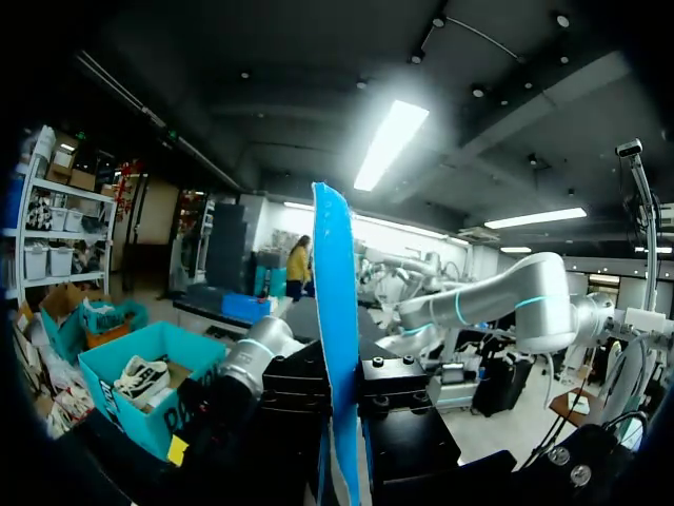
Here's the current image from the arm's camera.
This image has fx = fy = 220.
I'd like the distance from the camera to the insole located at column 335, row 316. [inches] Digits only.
3.1

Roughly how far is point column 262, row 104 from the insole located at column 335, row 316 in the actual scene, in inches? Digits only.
105.7

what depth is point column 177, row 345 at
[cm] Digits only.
54.8

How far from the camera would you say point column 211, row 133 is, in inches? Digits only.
101.7

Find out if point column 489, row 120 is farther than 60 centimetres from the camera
Yes.

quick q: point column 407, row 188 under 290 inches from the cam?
Yes.

